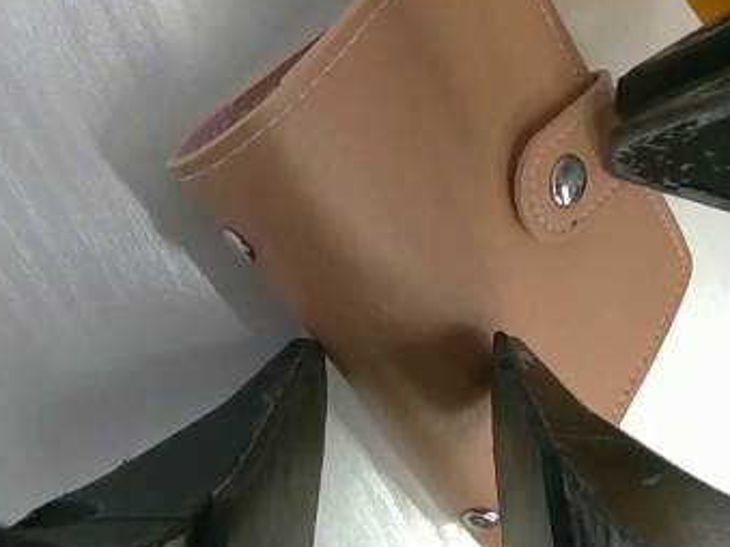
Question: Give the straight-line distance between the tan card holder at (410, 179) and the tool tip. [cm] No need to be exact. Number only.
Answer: 3

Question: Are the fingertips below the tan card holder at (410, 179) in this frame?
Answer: yes

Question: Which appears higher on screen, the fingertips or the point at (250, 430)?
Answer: the fingertips

